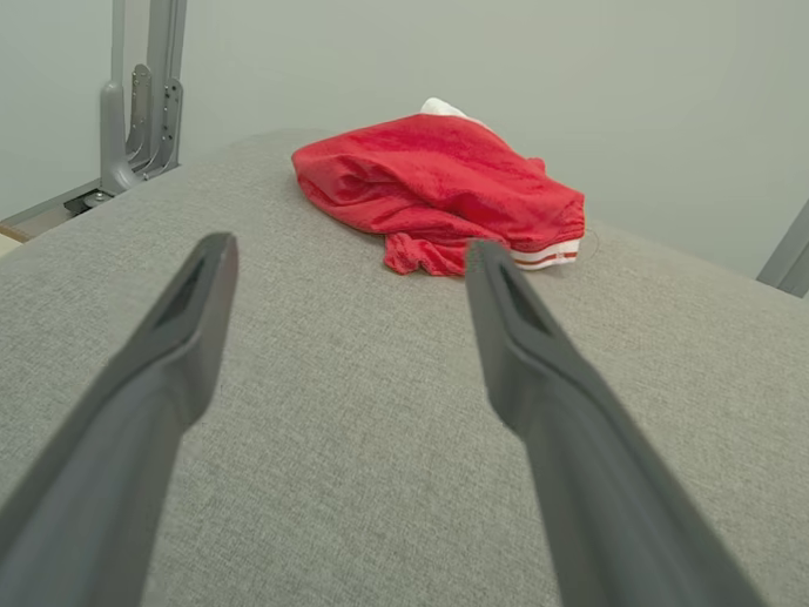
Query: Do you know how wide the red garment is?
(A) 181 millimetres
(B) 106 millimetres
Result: (A)
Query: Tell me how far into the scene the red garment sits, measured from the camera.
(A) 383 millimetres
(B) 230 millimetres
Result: (A)
